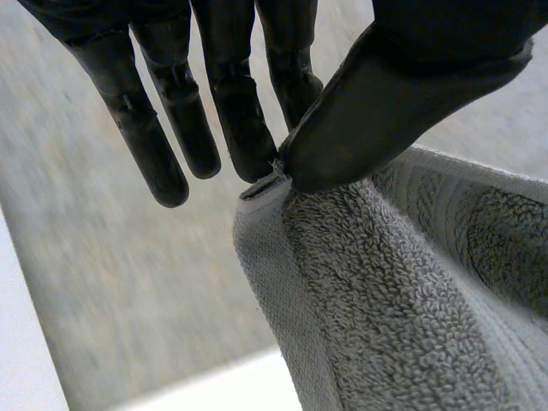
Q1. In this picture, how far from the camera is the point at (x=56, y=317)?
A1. It's 48.8 centimetres away.

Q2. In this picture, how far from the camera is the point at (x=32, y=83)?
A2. It's 47.6 centimetres away.

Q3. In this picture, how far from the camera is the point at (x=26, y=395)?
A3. It's 40.3 centimetres away.

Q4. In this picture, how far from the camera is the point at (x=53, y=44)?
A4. It's 48.1 centimetres away.

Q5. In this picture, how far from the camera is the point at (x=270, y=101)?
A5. It's 54.9 centimetres away.

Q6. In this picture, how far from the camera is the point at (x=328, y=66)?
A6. It's 56.9 centimetres away.

